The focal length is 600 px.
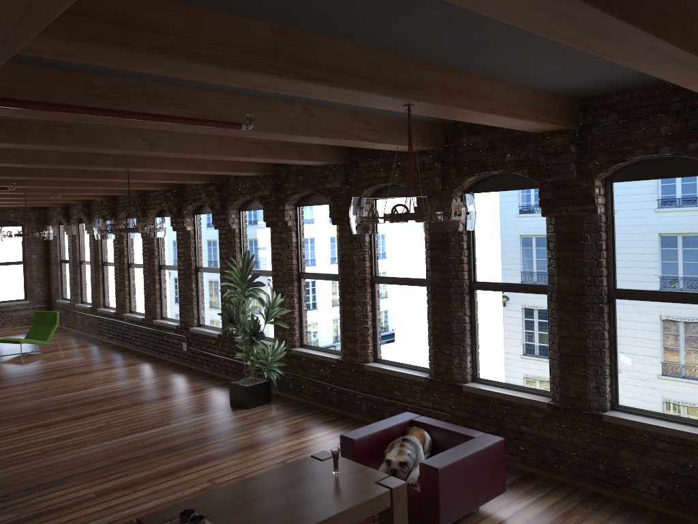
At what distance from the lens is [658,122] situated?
186 inches

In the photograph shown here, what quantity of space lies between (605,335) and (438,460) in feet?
6.20

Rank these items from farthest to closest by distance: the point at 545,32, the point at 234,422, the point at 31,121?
the point at 234,422, the point at 31,121, the point at 545,32

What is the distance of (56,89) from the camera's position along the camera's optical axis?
3716 millimetres

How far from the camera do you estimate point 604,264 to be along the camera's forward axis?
5.22 metres

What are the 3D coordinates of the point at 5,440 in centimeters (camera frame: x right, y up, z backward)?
(-402, -241, -707)

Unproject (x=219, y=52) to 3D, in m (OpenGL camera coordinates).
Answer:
(-0.60, 0.85, -2.82)

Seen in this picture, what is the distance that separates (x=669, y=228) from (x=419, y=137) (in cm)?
238

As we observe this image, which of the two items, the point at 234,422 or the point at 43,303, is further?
the point at 43,303

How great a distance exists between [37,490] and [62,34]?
4905 mm

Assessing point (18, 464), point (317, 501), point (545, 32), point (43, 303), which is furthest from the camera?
point (43, 303)

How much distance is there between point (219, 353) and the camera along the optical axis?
985cm

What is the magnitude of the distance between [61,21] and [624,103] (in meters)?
4.23

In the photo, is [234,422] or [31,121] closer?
[31,121]

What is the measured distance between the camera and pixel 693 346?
4786 millimetres

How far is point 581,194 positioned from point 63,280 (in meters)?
14.6

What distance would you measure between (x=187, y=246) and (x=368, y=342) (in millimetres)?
4619

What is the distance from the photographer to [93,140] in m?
5.30

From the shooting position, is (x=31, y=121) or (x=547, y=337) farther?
(x=547, y=337)

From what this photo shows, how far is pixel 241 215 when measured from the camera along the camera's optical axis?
956 centimetres

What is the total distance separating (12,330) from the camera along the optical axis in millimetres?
15480

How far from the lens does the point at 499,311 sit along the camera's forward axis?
6.10m

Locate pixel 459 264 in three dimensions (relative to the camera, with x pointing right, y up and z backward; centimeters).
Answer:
(116, -32, -631)
